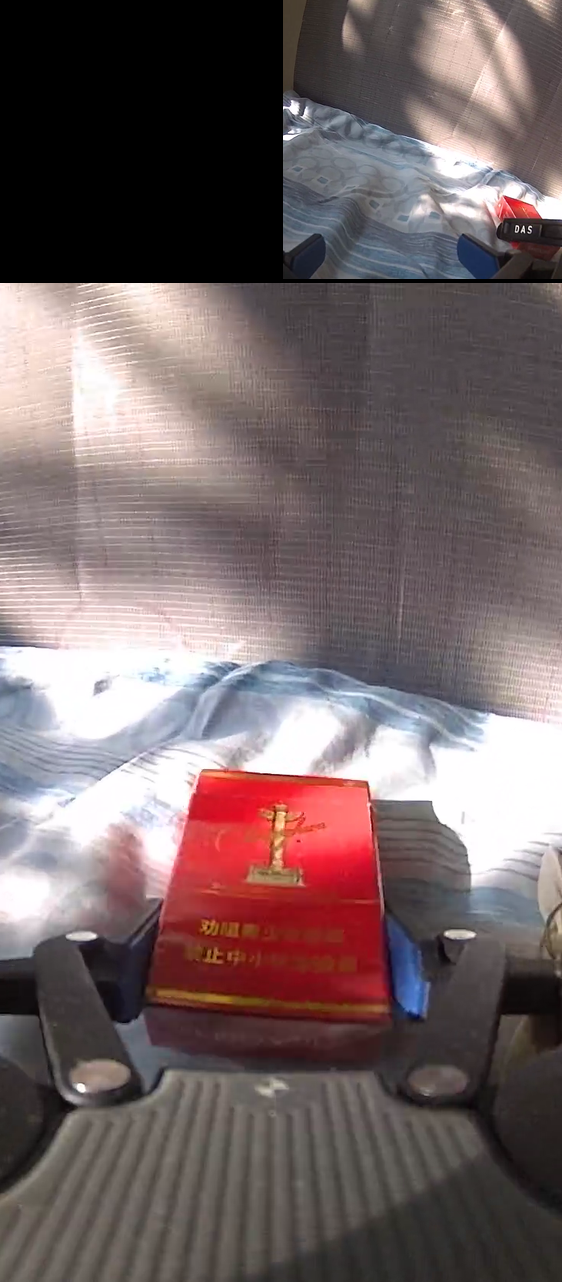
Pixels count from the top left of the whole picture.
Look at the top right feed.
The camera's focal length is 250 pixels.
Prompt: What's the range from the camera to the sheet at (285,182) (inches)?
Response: Approximately 9.1 in

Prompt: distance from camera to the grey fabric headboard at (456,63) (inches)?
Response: Approximately 14.3 in

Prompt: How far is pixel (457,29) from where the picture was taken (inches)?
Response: Approximately 13.7 in

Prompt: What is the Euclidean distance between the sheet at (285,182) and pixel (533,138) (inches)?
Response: Approximately 14.0 in

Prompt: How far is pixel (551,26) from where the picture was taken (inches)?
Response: Approximately 12.5 in

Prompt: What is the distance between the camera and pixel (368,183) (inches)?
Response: Approximately 10.9 in

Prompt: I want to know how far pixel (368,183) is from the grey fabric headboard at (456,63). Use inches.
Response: Approximately 8.5 in

